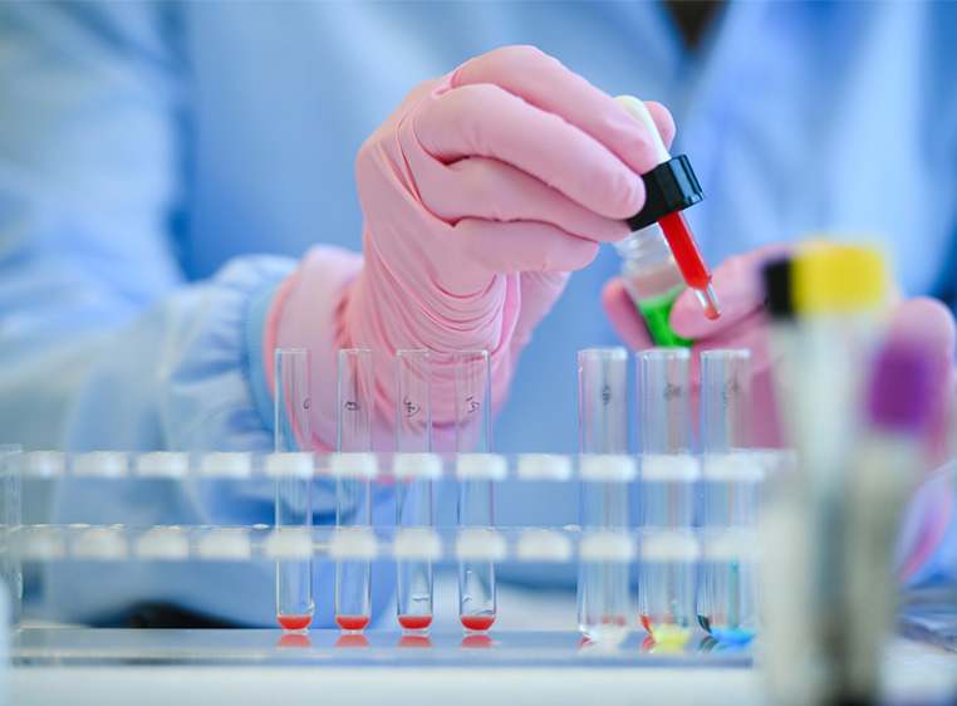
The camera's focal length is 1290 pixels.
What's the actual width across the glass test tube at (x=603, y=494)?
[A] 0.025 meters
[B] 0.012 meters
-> [B]
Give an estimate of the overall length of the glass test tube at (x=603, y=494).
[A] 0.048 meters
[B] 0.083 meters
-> [B]
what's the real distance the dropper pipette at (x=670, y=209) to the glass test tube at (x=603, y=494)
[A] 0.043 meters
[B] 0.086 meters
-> [B]
